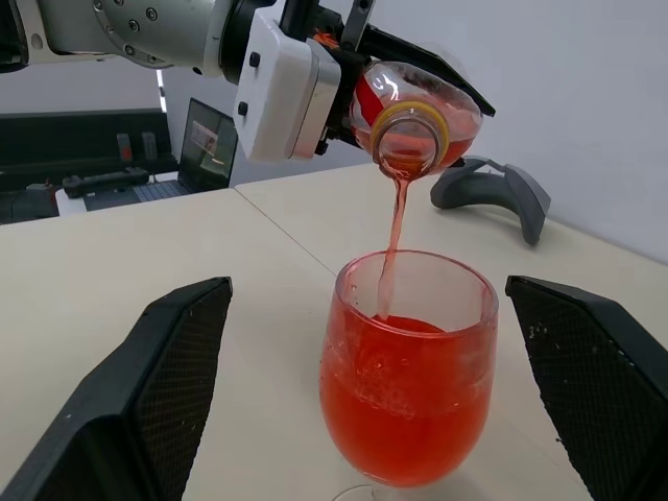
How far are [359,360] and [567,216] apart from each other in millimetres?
595

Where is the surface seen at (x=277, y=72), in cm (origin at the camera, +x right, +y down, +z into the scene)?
(-1.9, -6.6, 15.2)

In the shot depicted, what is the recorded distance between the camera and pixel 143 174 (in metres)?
1.014

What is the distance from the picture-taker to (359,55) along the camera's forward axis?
0.184m

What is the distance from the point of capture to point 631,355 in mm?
63

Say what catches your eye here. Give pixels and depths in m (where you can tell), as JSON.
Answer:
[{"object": "drink", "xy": [396, 223]}, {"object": "tilted bottle", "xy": [416, 110], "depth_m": 0.160}, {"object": "wine glass", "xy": [410, 364]}]

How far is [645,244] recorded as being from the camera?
0.549 m

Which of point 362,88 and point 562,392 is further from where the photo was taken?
point 362,88

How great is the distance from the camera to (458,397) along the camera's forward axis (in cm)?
14.6

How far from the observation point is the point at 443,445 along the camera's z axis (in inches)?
5.88

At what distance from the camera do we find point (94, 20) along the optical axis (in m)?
0.216

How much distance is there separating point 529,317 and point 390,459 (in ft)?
0.296

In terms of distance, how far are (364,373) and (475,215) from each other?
0.538 meters

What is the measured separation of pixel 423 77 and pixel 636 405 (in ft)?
0.520

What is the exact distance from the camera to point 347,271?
0.172m

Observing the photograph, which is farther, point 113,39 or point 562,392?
point 113,39

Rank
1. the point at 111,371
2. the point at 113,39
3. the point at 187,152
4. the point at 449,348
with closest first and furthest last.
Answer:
the point at 111,371, the point at 449,348, the point at 113,39, the point at 187,152

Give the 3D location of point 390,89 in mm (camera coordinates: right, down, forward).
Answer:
(26, -65, 167)
